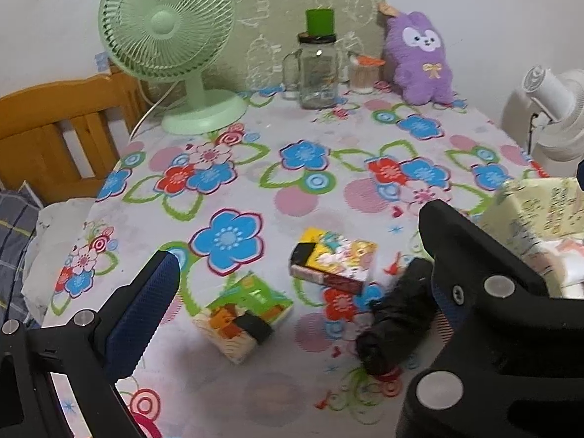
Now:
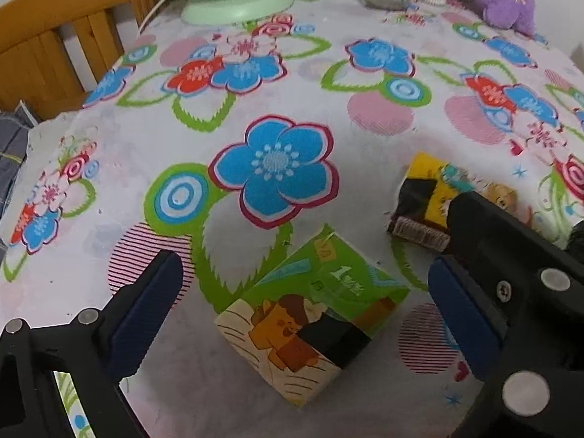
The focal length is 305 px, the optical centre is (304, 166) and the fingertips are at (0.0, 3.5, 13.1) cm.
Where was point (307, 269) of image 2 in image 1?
[237, 291]
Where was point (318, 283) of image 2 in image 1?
[243, 297]
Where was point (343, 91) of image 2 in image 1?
[273, 188]
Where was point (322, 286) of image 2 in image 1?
[245, 299]
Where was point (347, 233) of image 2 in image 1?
[266, 274]
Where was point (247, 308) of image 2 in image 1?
[208, 310]
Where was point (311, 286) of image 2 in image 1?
[239, 299]
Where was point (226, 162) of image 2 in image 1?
[198, 240]
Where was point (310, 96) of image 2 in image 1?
[251, 193]
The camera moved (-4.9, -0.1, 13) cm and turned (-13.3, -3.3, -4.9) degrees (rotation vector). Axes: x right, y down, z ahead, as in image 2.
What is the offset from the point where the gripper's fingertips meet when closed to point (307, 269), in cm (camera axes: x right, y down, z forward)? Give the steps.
Same point in image 1: (237, 291)
Lens distortion: too large to triangulate
Estimated depth ~ 12.4 cm
Right of the camera = (x - centre x) * depth / focal length = (307 - 304) * 12.4 / 305 = 0.1 cm
Down from the camera = (y - centre y) * depth / focal length = (269 - 166) * 12.4 / 305 = 4.2 cm
Offset = (right, down, depth) - fingertips = (0.1, 4.2, 12.4) - (0.0, 3.5, 13.1) = (0.1, 0.7, -0.7) cm
Between the fingers? yes
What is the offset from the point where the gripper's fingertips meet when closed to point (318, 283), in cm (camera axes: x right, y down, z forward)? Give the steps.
Same point in image 1: (243, 297)
Lens distortion: too large to triangulate
Estimated depth ~ 12.0 cm
Right of the camera ~ 0.6 cm
Down from the camera ~ 4.8 cm
Offset = (right, down, depth) - fingertips = (0.6, 4.8, 12.0) - (0.0, 3.5, 13.1) = (0.6, 1.3, -1.1) cm
Between the fingers? maybe
